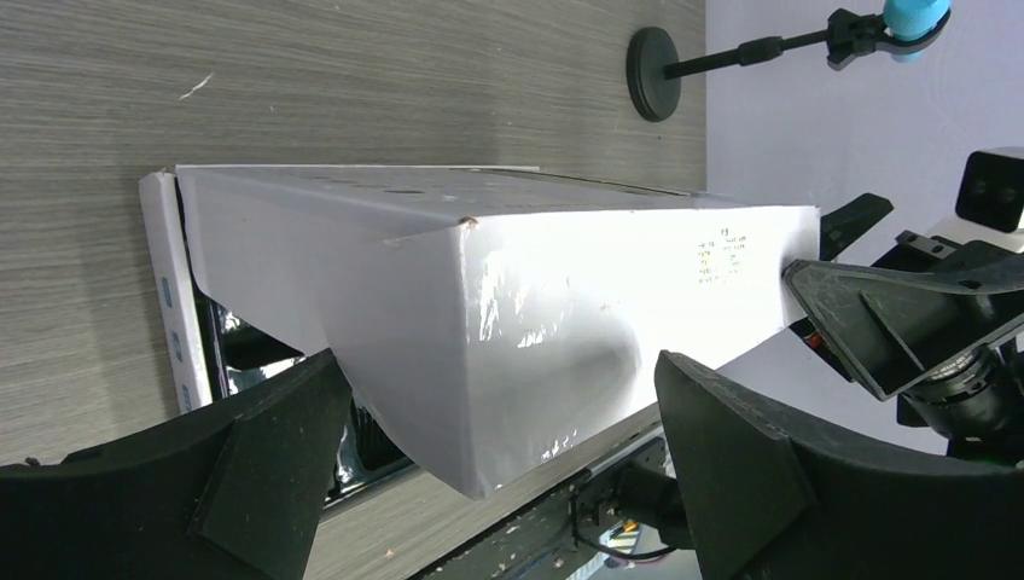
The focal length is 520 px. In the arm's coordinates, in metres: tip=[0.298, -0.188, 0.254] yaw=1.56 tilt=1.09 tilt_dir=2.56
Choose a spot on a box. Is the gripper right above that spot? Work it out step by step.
Box: at (495, 289)
Going straight down, the gripper lands at: (500, 355)
Error right in the image ≈ -0.026 m
Error up in the image ≈ 0.020 m
Image right, in the arm's axes = (cos(yaw), sin(yaw)) = (cos(1.56), sin(1.56)) = (0.011, 1.000)
Image up, in the arm's axes = (-sin(yaw), cos(yaw)) = (-1.000, 0.011)
Move = error right × image right + error up × image up = -0.026 × (0.011, 1.000) + 0.020 × (-1.000, 0.011) = (-0.020, -0.026) m
Goal = tip + move = (0.298, -0.188) + (-0.020, -0.026) = (0.278, -0.214) m
Distance to move = √((-0.020)² + (-0.026)²) = 0.033 m
Lined up (within 0.02 m)? 0.033 ≥ 0.02, so no
